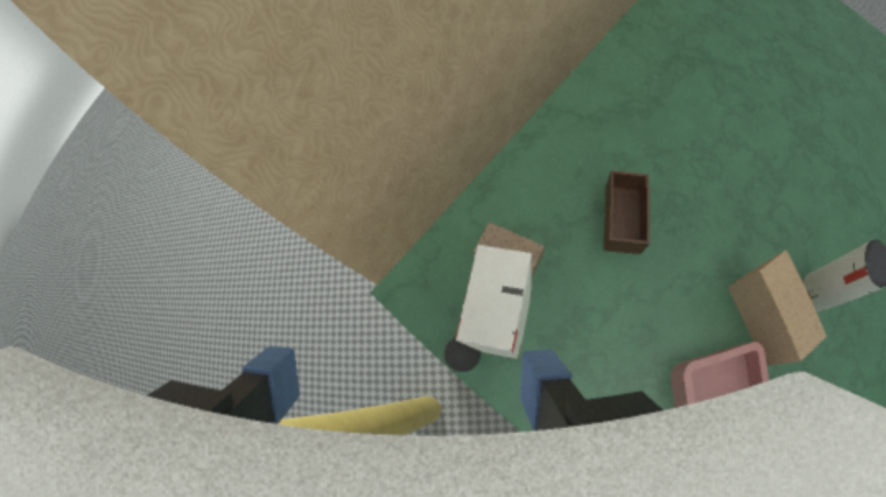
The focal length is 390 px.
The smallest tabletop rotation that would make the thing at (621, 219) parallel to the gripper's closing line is 78°.
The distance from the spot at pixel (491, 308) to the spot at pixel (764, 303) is 30.9cm.
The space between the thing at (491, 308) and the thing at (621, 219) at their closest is 10.2cm.
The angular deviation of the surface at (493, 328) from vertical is 90°.
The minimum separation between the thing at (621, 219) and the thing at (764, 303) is 12.1cm.
